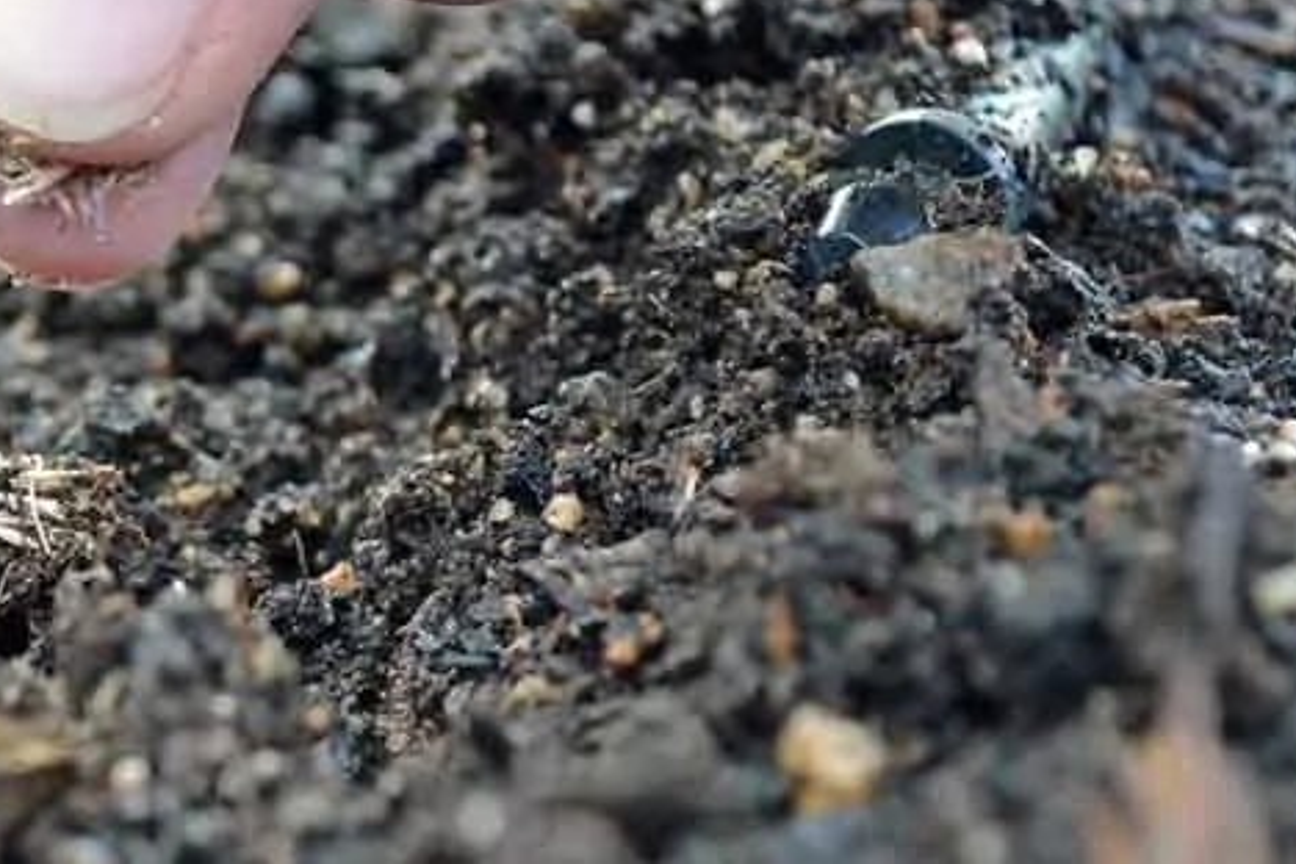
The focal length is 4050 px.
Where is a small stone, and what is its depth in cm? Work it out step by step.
Location: (937, 278)
Edge pixels: (865, 294), (1023, 258)
Apparent size = √((1023 − 865)² + (294 − 258)²) = 162 px
Actual size ≈ 1.2 cm
Distance = focal length × actual size / apparent size = 4050 × 1.2 / 162 = 30.0 cm
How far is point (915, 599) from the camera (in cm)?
25.0
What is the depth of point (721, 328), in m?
0.32
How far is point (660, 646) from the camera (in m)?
0.27
